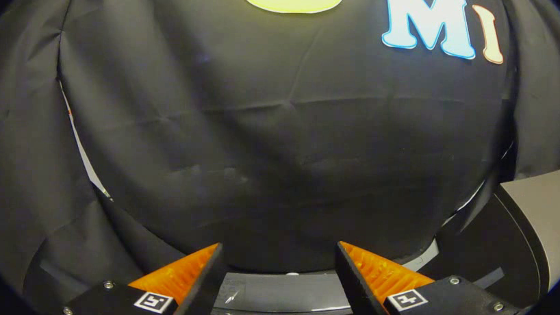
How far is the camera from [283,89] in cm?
51.8

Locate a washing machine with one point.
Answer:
(279, 313)

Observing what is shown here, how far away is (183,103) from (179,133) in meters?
0.085

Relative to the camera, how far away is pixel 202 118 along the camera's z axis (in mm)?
512

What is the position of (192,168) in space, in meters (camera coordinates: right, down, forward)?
(-0.233, 0.032, 0.561)

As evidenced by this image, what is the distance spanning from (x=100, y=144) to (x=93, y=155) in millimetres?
38

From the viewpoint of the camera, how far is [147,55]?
39.3 centimetres

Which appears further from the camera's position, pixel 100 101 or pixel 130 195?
pixel 130 195

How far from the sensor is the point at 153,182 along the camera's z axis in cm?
53.6

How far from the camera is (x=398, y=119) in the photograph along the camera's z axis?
0.585m

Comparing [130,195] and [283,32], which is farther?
[130,195]

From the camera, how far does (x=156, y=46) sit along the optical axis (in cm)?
39.2

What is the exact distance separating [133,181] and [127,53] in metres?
0.376

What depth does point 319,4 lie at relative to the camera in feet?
1.382

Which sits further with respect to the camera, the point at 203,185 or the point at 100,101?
the point at 203,185

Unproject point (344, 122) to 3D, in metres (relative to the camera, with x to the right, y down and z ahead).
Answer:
(0.172, -0.107, 0.579)

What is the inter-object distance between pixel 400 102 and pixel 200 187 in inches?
24.80

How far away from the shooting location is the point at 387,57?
1.641 ft
